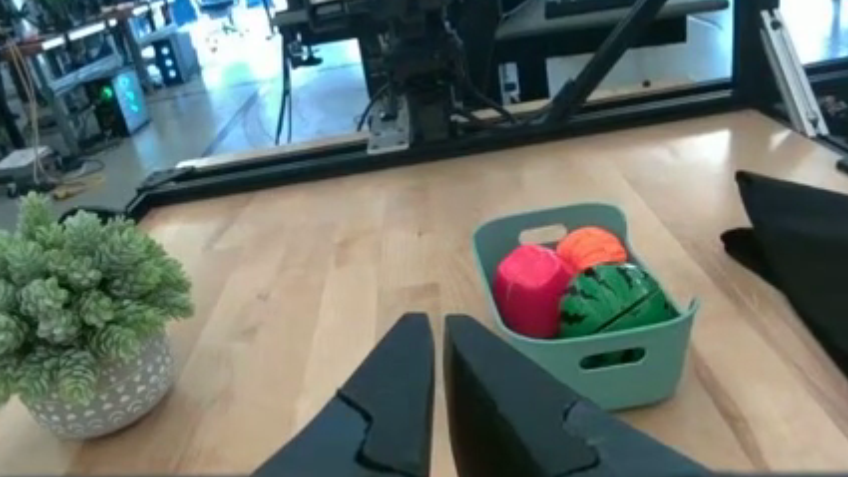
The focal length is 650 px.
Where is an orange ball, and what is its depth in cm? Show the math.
Position in the image: (591, 248)
Endpoints: (560, 255), (618, 241)
Apparent size = sqrt((618 - 560)^2 + (255 - 241)^2) = 60 px
True size ≈ 3.8 cm
Depth = focal length * true size / apparent size = 650 * 3.8 / 60 = 41.2 cm
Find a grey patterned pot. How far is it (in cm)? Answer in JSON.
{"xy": [134, 386], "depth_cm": 40.0}
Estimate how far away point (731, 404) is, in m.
0.343
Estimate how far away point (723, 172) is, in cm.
60.3
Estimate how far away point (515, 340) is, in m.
0.352
